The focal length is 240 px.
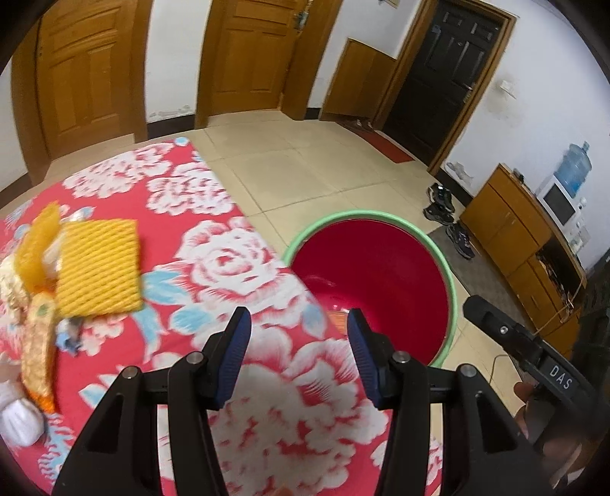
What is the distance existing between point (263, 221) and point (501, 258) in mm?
1596

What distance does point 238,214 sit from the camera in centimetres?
23.8

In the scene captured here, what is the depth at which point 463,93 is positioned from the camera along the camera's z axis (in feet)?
4.640

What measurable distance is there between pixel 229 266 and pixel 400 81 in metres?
2.710

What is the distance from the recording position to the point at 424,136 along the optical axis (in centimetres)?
197.5

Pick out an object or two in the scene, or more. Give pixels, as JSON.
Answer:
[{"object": "white crumpled wad", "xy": [17, 416]}, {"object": "yellow foam-net fruit sleeve", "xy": [99, 267]}, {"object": "gold patterned packet", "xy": [38, 351]}, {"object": "orange wrapper", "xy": [38, 244]}]

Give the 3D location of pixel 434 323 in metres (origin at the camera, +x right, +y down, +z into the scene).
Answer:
(0.190, 0.102, 0.290)

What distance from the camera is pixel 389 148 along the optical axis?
2.037 m

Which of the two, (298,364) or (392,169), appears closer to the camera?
(298,364)

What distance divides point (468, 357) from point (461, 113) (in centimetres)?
196.7

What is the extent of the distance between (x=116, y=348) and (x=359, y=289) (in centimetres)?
41.5

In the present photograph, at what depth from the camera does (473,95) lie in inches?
50.35

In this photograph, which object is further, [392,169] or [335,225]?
[392,169]

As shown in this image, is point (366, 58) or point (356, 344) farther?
point (366, 58)

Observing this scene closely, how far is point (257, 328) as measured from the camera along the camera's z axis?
170 mm

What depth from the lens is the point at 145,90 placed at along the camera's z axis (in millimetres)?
933

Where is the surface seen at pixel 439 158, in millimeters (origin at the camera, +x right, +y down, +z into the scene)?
(1315, -902, 1839)

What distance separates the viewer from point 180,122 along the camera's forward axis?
1.276 meters
